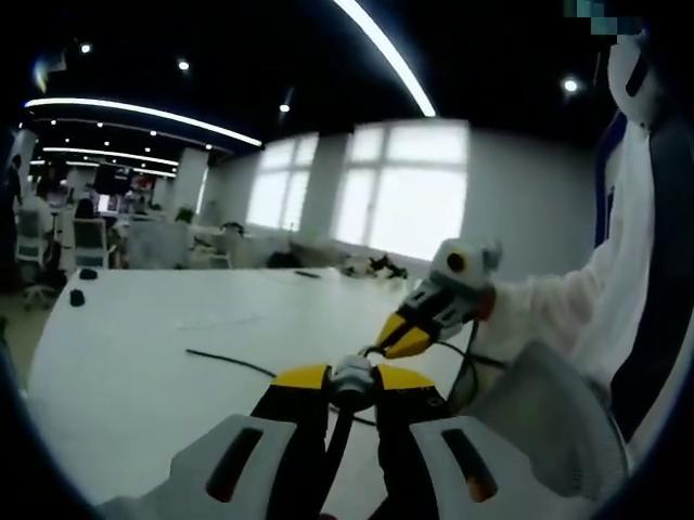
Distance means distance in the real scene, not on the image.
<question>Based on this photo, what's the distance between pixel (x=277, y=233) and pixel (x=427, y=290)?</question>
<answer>About 3.78 meters</answer>
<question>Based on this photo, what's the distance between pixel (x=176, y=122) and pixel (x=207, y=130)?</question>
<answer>About 0.80 meters</answer>
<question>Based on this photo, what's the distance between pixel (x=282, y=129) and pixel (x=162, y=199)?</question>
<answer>About 4.13 meters</answer>
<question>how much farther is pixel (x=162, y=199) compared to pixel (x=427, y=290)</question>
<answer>About 4.38 meters</answer>
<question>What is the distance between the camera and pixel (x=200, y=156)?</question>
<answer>About 4.35 meters</answer>
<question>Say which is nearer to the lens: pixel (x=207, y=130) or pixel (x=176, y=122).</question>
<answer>Pixel (x=176, y=122)</answer>
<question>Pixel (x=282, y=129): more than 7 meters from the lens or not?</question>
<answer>No</answer>
